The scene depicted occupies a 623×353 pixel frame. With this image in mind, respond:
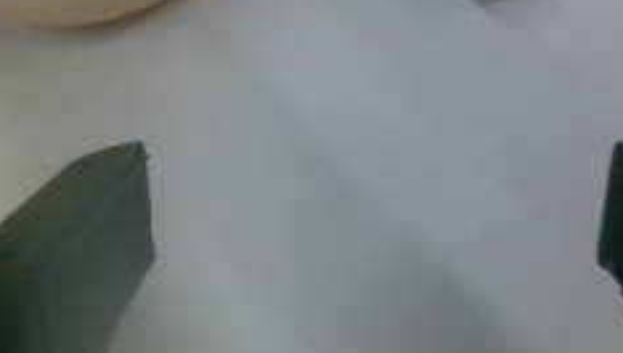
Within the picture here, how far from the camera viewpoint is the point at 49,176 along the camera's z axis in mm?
168

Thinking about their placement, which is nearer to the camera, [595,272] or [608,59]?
[595,272]

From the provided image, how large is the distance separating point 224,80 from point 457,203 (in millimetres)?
80

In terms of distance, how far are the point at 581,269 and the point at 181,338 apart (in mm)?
102

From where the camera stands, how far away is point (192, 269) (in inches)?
6.04

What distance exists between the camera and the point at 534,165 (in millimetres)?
161

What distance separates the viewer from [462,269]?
0.15 m

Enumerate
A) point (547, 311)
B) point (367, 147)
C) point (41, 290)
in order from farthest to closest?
point (367, 147)
point (547, 311)
point (41, 290)

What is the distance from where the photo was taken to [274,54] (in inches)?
7.23

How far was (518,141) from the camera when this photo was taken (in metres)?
0.16

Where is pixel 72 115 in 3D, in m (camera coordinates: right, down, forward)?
(-0.073, -0.019, 0.178)

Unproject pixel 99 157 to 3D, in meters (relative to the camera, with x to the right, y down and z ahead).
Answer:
(-0.035, -0.003, 0.095)

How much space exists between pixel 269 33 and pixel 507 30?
0.255 ft

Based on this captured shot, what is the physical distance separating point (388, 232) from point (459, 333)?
0.03 m

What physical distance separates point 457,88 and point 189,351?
106 millimetres

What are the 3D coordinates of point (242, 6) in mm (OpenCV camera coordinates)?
(-23, -58, 193)

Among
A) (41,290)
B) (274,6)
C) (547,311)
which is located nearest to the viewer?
(41,290)

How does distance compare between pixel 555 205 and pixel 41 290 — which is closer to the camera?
pixel 41 290

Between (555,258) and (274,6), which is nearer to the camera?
(555,258)

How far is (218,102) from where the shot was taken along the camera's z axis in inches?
6.95

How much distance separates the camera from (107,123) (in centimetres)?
17.6

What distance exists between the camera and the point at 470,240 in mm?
153

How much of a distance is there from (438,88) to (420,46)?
0.02 m
